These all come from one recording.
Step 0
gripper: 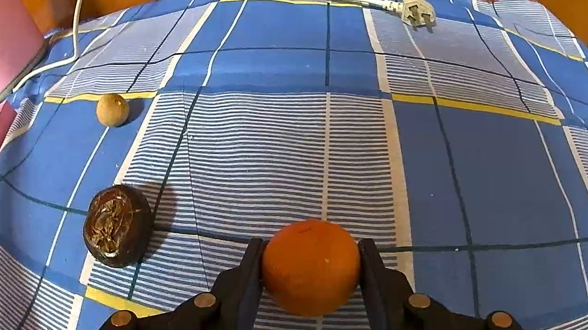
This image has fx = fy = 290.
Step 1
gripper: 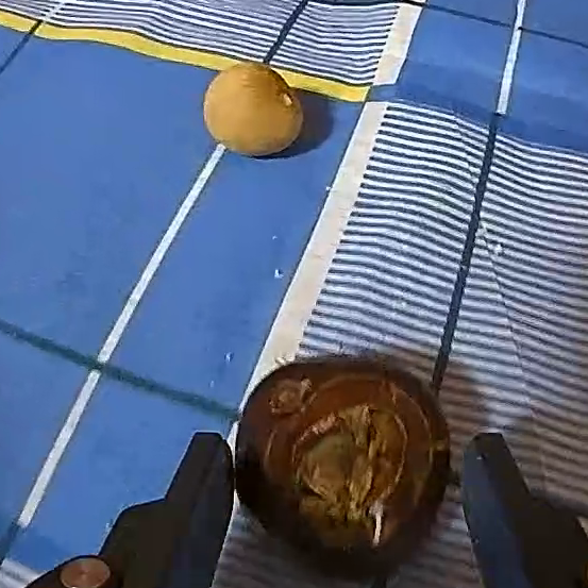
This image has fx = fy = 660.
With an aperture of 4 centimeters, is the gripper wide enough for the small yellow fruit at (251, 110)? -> Yes.
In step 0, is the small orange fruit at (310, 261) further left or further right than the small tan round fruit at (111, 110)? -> right
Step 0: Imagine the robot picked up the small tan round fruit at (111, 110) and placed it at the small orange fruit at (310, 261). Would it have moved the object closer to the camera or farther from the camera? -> closer
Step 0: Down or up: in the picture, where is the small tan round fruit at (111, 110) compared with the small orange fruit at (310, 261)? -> up
